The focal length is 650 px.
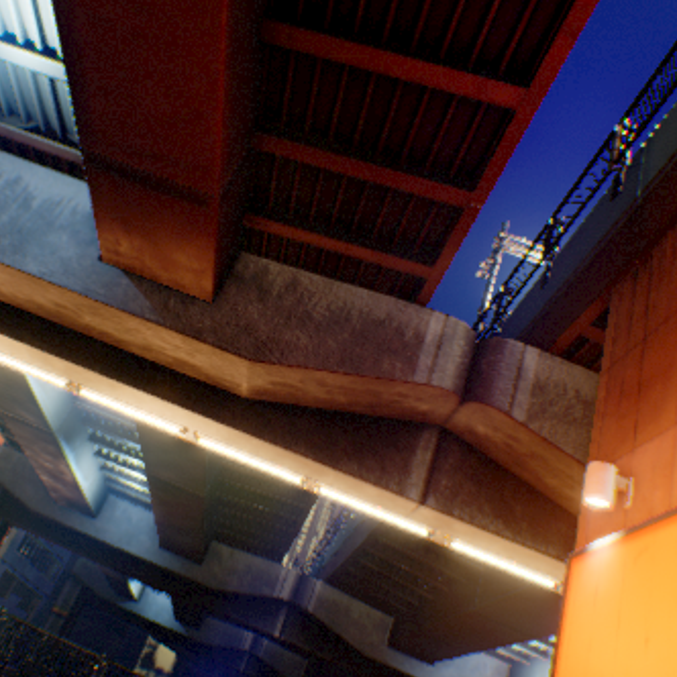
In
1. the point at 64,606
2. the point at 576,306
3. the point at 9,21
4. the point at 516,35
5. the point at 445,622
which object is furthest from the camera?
the point at 64,606

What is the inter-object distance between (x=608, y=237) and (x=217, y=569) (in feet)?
79.9

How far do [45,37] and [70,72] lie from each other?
2444 millimetres

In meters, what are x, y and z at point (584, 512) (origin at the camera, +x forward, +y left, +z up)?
(7.79, -2.73, -1.99)

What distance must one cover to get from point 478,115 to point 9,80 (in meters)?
7.67

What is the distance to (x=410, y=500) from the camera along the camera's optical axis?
450 inches

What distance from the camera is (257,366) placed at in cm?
1066

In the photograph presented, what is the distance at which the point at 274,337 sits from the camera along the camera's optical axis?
1083cm

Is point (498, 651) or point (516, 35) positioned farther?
point (498, 651)

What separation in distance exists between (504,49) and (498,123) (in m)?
1.09

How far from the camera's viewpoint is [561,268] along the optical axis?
1270cm

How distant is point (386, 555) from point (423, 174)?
18003 millimetres

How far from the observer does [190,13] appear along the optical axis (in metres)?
6.68

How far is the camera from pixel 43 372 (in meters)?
12.2

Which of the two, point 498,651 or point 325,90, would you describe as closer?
point 325,90

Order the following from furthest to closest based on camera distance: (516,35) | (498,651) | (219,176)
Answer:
(498,651), (219,176), (516,35)

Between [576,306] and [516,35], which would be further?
[576,306]

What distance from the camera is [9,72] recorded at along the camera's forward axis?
1014cm

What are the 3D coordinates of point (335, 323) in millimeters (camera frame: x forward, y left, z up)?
(11206, 112, 249)

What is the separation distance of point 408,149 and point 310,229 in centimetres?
231

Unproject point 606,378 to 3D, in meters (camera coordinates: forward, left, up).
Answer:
(8.67, -3.30, -0.51)

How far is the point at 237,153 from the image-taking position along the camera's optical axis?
9.03 m

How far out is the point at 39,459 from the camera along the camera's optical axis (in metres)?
24.3
